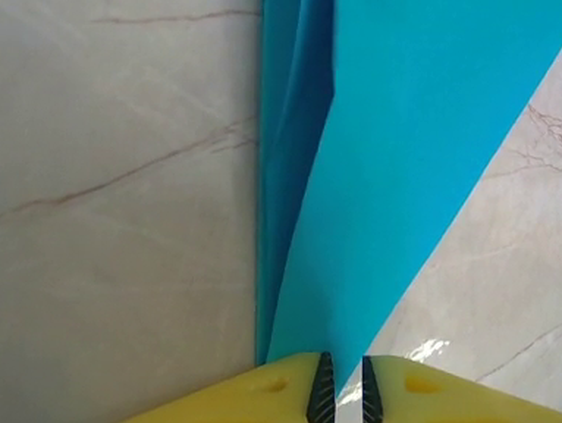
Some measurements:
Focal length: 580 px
**Camera-to-spot at pixel (x=263, y=159) range? (in centimeters) Write numbers in words.**
Eight centimetres.

**Judging by depth only, is the spot at pixel (x=238, y=166) nearer to the viewer than the spot at pixel (x=487, y=157)? Answer yes or no.**
Yes.

**Of the spot at pixel (x=446, y=16) and the spot at pixel (x=168, y=15), is the latter farther from the camera? Answer yes or no.**
No.

**Need depth of the spot at pixel (x=266, y=188) from the camera. (in centimeters) Write numbers in words.**
Eight centimetres.

**Distance of the spot at pixel (x=386, y=259) from the lens? (in centimeters) Write numbers in words.**
Ten centimetres.

**Tell me the distance between the spot at pixel (x=266, y=188) and the spot at pixel (x=446, y=16). (in centimeters) Write numbers in words.**
Four centimetres.

